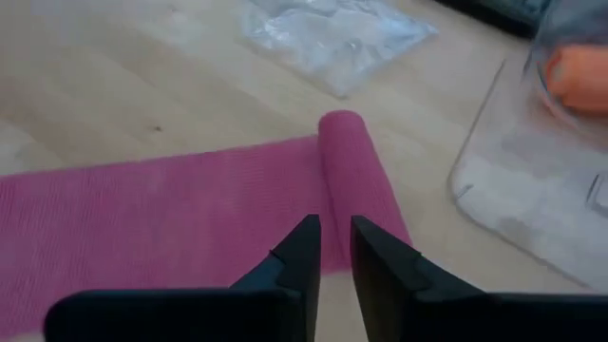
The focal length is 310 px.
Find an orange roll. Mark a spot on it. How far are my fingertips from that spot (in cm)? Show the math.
Where the fingertips would meet: at (336, 224), depth ≈ 10.9 cm
Orange roll: at (575, 76), depth ≈ 26.6 cm
Ahead = object depth - fingertip depth = 26.6 - 10.9 = 15.7 cm
Right of the fingertips ≈ 22.4 cm
Down from the fingertips ≈ -10.2 cm
Distance = √(ahead² + right² + down²) = √(15.7² + 22.4² + (-10.2)²) = 29.2 cm
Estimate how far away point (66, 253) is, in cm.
18.7
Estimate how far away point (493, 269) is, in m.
0.194
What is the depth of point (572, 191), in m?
0.223
